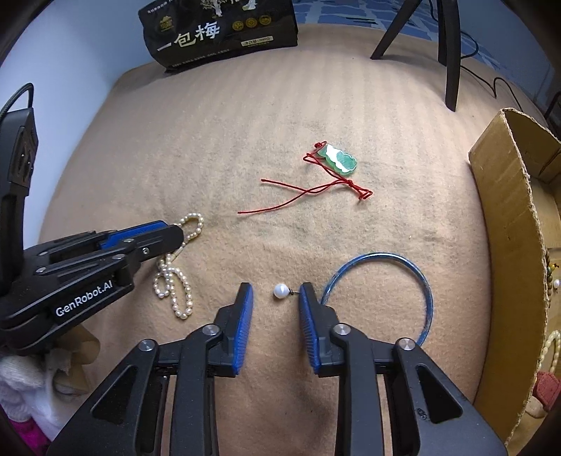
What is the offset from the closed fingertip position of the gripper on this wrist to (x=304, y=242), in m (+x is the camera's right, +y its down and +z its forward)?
(0.016, -0.031, 0.001)

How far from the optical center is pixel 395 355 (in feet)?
0.203

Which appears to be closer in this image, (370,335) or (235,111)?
(370,335)

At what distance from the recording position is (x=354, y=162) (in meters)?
0.138

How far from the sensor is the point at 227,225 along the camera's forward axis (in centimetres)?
14.5

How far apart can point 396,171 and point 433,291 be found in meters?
0.085

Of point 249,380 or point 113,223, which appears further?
point 113,223

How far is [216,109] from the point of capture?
0.194 meters

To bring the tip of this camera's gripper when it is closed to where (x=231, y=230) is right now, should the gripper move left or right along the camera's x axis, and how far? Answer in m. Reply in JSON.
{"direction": "left", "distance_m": 0.031}

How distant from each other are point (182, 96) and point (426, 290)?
12.87 inches

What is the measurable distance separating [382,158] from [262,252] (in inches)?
4.27

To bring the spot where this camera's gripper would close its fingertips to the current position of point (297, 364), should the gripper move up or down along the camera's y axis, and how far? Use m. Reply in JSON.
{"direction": "down", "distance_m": 0.039}

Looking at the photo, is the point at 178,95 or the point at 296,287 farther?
the point at 178,95

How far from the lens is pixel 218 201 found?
0.153 m

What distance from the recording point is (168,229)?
0.458 ft

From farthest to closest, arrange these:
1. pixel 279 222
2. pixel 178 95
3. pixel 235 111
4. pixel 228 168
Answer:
pixel 178 95 > pixel 235 111 > pixel 228 168 > pixel 279 222

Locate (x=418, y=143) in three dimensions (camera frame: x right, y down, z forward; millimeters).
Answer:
(115, -72, 135)

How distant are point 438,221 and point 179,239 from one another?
182 mm

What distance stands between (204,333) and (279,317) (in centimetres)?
5.4

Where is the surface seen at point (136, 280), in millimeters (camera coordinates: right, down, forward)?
(-114, 39, 148)

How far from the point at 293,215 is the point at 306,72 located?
177mm

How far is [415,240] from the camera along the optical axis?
11.4 cm

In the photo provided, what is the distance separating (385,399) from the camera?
0.086 meters

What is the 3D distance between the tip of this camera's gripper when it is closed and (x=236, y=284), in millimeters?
26

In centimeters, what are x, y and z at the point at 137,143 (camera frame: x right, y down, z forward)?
(-17.3, -11.2, 21.2)

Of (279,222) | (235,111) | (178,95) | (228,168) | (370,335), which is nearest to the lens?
(370,335)

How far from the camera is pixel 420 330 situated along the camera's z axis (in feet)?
0.315
